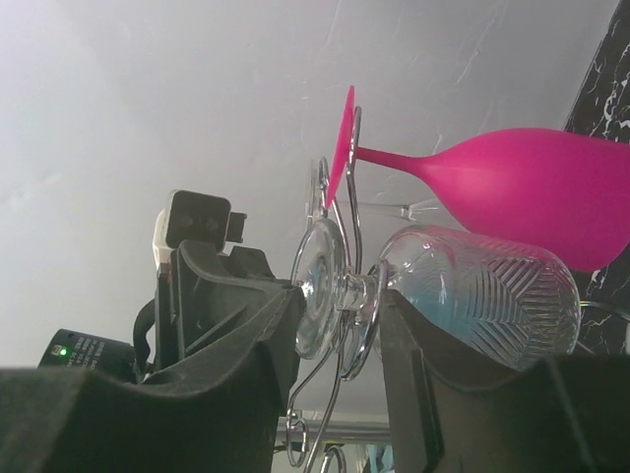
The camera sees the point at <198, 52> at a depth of 0.549 m.
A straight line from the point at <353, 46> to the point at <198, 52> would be 0.198 m long.
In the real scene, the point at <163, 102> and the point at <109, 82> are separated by 0.068 m, point to point.
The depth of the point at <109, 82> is 0.560 m.
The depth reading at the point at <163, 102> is 0.575 m.
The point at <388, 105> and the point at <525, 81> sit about 0.197 m from each other.
